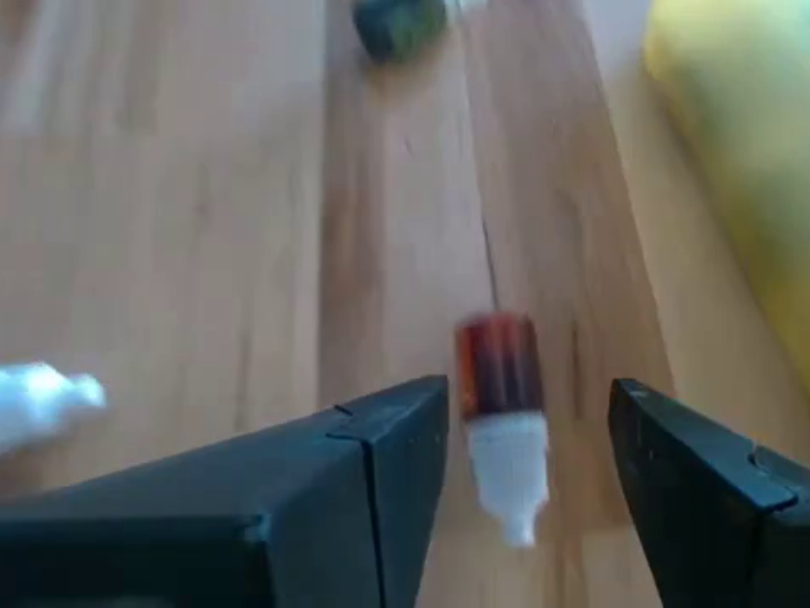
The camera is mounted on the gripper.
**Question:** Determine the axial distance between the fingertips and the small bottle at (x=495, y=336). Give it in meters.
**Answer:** Approx. 0.016 m.

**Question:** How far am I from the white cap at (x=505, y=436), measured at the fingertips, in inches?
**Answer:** Approx. 0.4 in.

